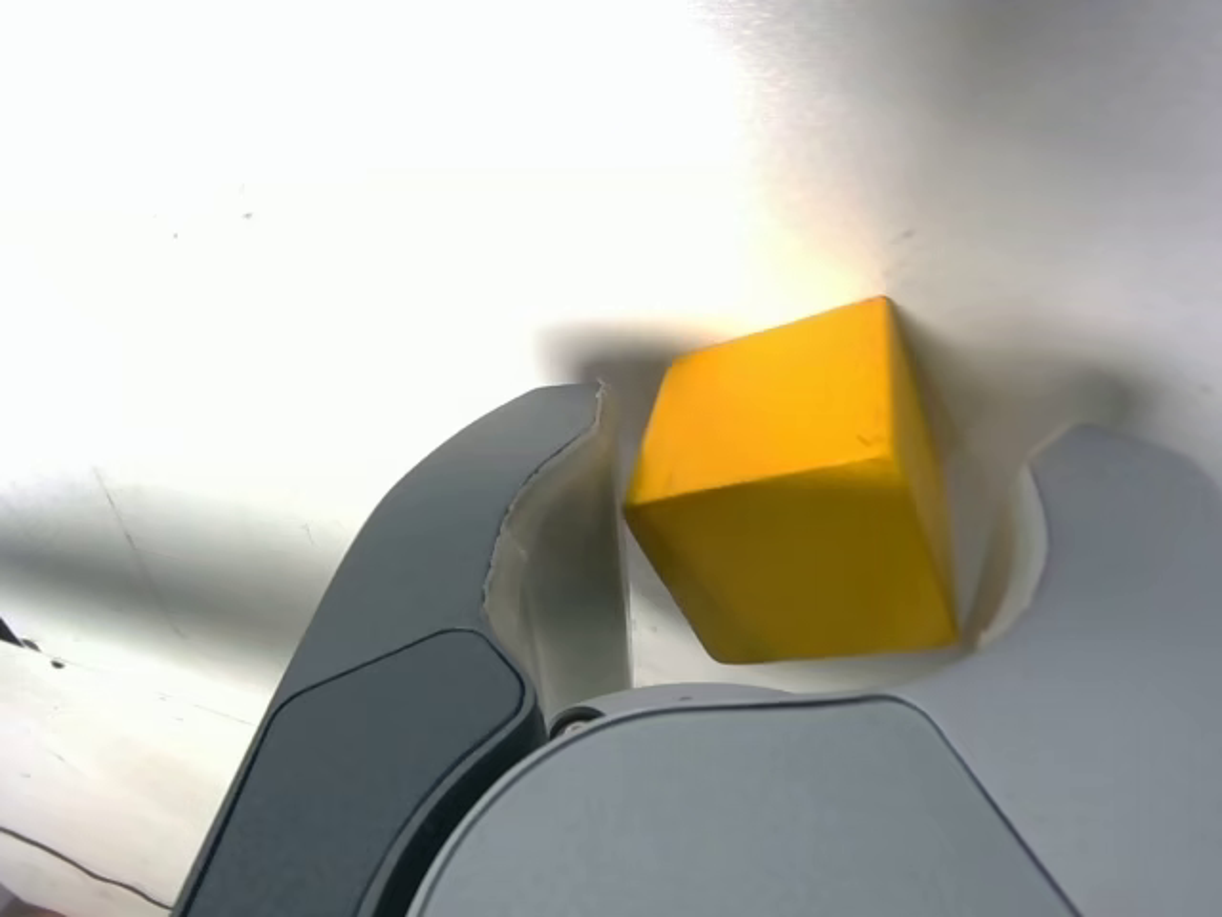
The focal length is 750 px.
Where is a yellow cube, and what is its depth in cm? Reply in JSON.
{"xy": [804, 488], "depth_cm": 9.9}
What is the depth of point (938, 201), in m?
0.109
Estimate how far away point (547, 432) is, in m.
0.103
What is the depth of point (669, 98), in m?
0.109
